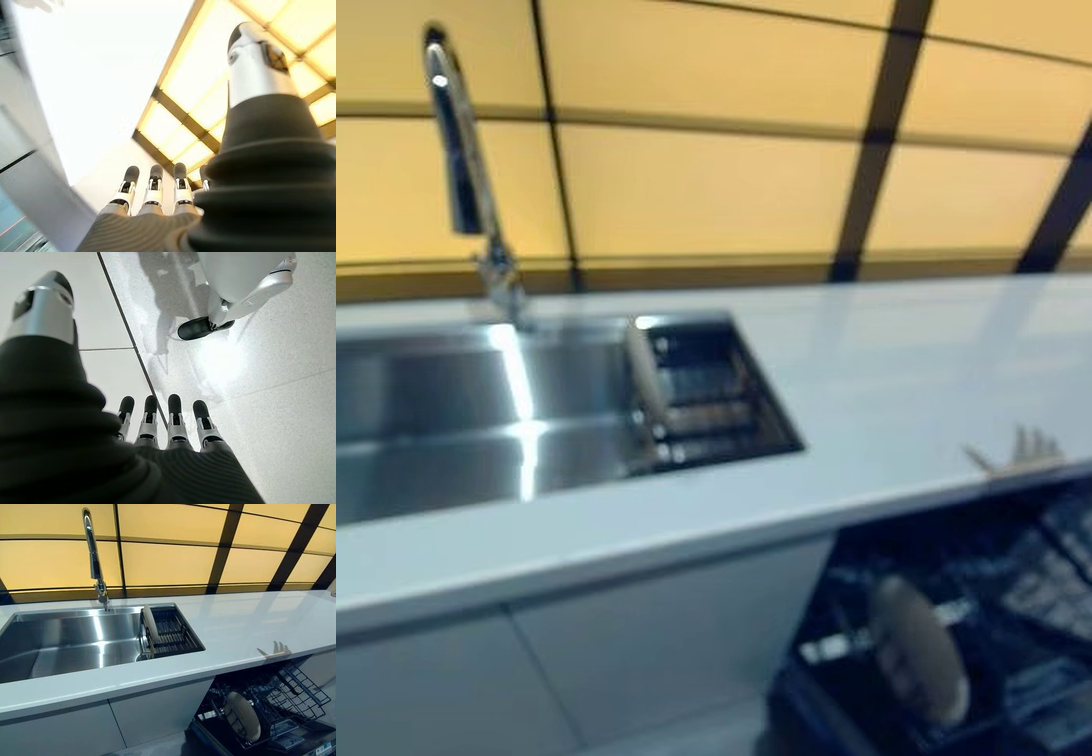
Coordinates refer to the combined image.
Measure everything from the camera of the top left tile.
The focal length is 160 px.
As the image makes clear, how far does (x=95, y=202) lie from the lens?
0.955 m
